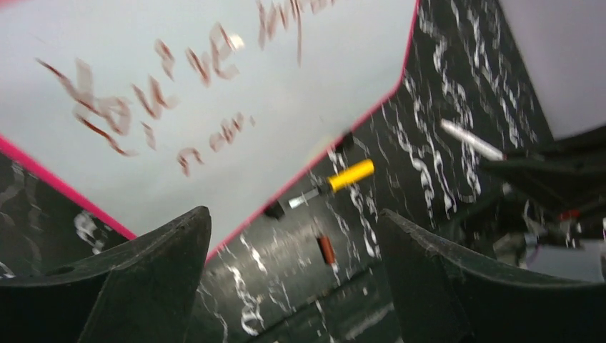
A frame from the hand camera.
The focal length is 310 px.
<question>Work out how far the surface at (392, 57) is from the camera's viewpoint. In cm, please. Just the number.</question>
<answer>41.7</answer>
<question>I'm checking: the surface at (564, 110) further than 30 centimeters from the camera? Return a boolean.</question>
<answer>true</answer>
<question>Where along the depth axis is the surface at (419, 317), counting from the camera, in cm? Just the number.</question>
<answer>9.6</answer>
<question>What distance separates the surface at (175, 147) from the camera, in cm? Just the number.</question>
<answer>23.8</answer>
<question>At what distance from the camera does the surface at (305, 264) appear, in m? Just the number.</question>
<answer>0.429</answer>
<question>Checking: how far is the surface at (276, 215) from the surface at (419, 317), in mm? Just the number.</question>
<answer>320</answer>
